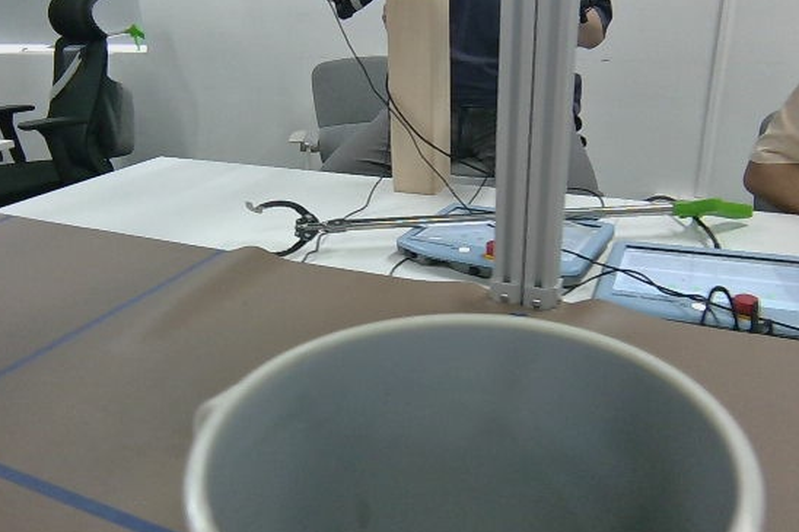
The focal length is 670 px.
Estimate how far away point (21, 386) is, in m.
0.577
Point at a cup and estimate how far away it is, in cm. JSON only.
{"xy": [452, 462], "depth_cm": 13.3}
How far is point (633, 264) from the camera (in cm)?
95.2
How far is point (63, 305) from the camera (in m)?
0.720
